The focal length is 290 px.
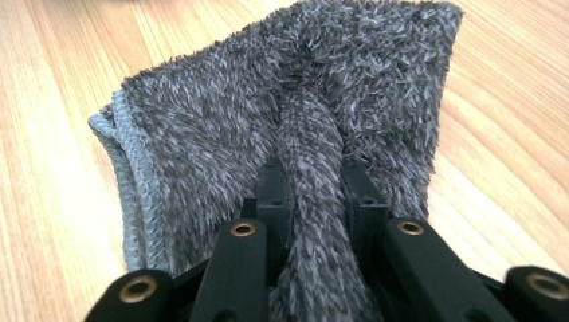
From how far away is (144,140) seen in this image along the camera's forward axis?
0.099 meters

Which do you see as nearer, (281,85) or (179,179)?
(179,179)

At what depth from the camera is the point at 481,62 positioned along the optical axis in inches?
5.91

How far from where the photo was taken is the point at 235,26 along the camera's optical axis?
0.160 metres

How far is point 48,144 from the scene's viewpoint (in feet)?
0.418

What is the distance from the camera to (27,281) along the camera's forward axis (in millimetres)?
103

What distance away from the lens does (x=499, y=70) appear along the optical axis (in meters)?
0.148

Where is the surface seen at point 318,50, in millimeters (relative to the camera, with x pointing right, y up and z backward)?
(15, 49, -130)

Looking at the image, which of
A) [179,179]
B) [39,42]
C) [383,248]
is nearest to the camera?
[383,248]

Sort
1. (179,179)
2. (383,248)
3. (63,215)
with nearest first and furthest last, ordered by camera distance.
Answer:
(383,248) → (179,179) → (63,215)

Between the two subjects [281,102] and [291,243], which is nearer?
[291,243]

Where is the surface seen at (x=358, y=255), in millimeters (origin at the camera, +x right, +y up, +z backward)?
(20, -25, -77)

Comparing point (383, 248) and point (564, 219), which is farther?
point (564, 219)

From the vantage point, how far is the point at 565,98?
0.140 m

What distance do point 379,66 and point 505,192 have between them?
2.91 inches

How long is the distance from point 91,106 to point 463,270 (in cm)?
15.6

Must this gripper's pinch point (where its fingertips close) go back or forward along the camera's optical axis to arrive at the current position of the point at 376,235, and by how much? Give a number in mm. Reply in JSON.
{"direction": "back", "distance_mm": 37}

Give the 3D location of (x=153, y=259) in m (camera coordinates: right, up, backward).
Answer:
(-0.038, -0.029, -0.085)

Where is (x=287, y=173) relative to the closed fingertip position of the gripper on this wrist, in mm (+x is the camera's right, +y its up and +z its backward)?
(-8, 3, 21)

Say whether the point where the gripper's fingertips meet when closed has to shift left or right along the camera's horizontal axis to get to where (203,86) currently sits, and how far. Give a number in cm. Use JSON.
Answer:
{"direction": "left", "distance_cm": 4.3}

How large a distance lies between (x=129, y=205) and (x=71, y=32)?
4.97 inches

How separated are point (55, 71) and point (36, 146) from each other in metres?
0.043

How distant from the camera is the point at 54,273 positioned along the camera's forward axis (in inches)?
4.12

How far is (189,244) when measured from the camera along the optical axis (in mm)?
86

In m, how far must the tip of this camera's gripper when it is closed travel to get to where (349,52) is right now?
0.059

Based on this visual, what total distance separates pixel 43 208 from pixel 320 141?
0.366 feet

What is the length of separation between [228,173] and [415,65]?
0.086 meters
